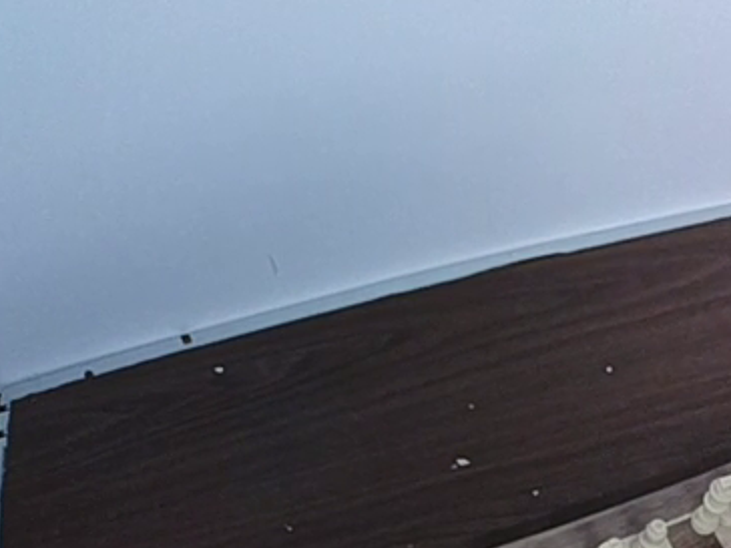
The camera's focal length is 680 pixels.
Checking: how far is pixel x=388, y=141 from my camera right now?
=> 51.9 cm
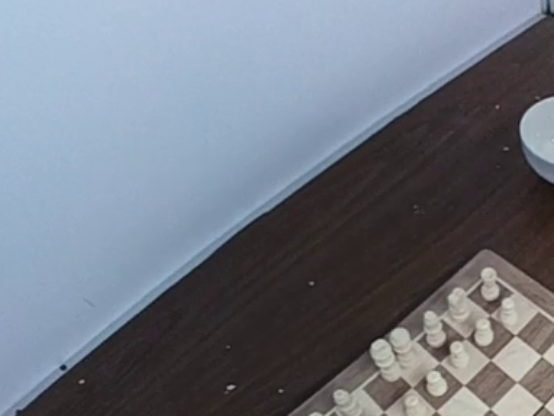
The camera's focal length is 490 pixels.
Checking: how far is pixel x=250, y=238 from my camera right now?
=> 59.8 cm
